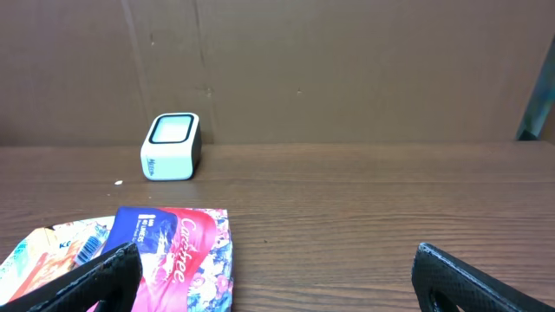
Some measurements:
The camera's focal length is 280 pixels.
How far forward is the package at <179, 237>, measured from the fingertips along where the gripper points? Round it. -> 14 centimeters
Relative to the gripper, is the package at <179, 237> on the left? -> yes
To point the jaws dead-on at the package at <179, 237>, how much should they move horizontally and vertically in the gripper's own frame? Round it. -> 9 centimeters to the left, then 11 centimeters down
